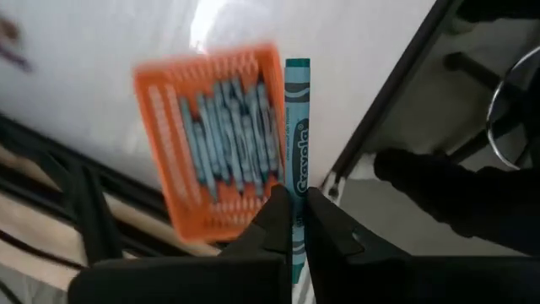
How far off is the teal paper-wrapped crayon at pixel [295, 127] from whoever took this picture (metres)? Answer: 0.091 m or so.
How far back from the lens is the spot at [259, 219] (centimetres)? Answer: The depth is 7.9 cm.
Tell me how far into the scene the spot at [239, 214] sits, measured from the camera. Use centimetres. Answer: Approximately 26.2 cm.
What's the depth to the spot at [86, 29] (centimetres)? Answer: 25.2 cm or so.
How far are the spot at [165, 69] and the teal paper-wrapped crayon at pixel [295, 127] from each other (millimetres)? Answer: Close to 166 mm.
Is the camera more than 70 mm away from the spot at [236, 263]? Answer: nope
